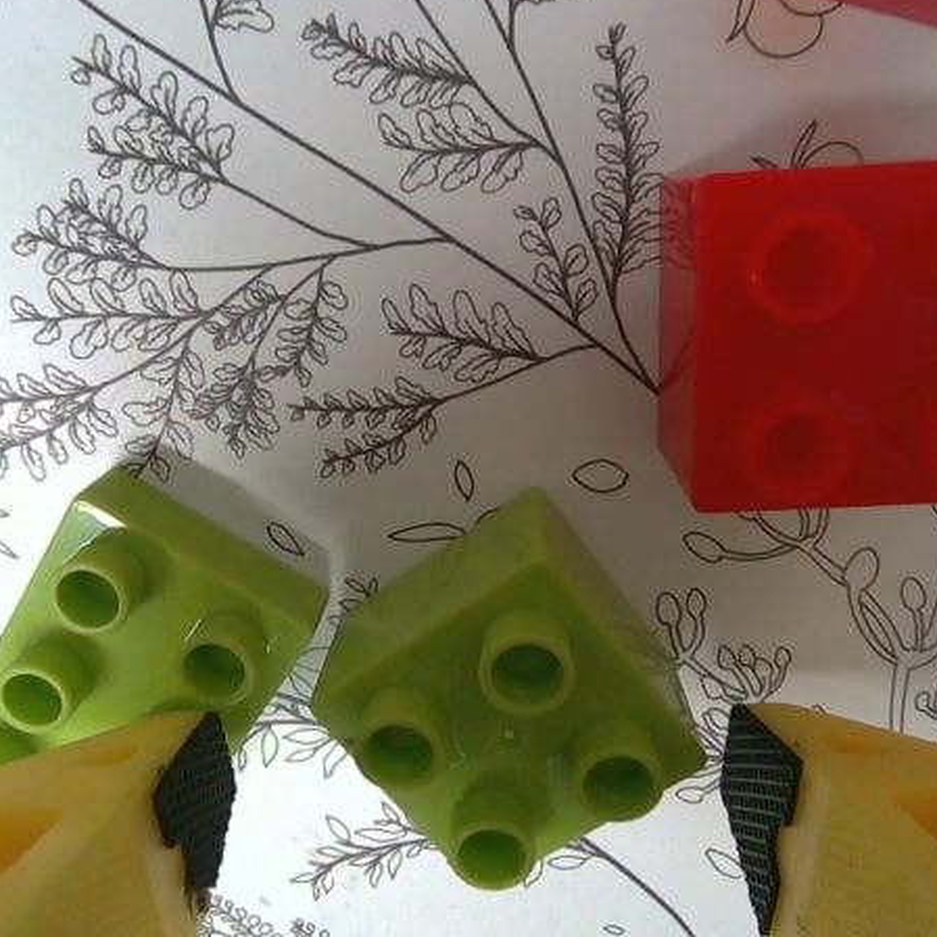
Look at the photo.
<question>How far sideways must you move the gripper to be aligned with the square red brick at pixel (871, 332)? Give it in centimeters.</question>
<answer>Roughly 3 centimeters to the right.</answer>
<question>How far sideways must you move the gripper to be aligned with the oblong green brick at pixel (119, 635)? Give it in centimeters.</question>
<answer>Roughly 4 centimeters to the left.</answer>
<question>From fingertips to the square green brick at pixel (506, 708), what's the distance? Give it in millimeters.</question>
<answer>14 millimeters away.</answer>
